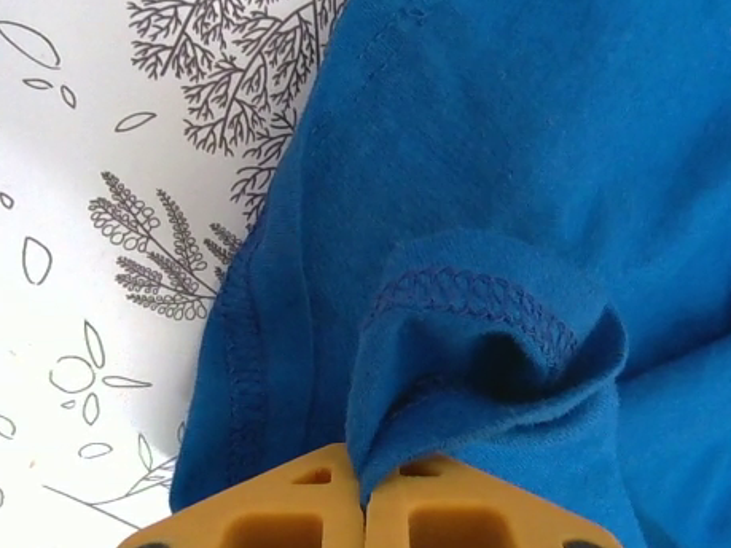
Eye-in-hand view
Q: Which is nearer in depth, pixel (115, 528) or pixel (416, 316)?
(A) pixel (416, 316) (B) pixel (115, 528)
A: (A) pixel (416, 316)
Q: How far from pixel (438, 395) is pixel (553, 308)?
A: 21 mm
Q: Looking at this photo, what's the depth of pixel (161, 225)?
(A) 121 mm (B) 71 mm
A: (A) 121 mm
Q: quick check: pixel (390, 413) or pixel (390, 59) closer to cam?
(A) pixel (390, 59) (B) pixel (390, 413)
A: (B) pixel (390, 413)
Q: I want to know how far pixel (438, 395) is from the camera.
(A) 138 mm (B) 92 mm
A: (B) 92 mm
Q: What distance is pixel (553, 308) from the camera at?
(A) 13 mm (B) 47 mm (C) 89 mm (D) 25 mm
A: (C) 89 mm
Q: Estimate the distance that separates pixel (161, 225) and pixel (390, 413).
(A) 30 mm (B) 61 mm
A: (B) 61 mm
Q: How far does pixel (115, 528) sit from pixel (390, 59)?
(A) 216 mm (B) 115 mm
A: (B) 115 mm
